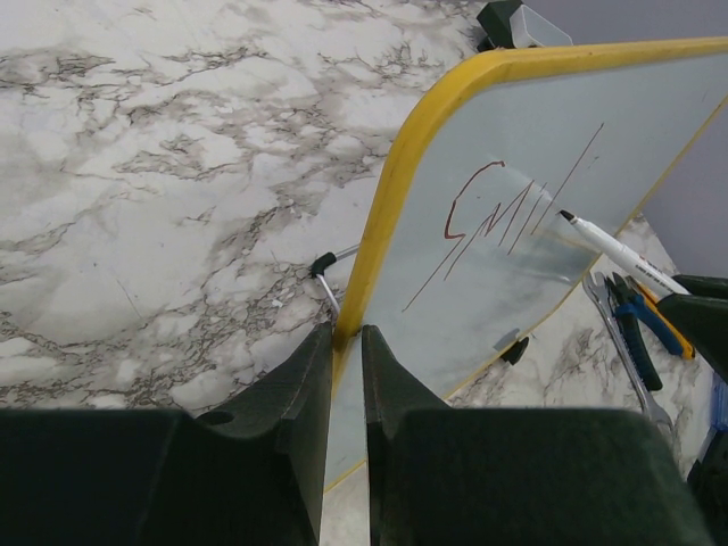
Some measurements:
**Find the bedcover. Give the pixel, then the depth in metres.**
No bedcover in this image

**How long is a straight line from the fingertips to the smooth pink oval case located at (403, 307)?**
No smooth pink oval case visible

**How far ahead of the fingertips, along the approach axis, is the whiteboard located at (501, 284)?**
About 0.064 m

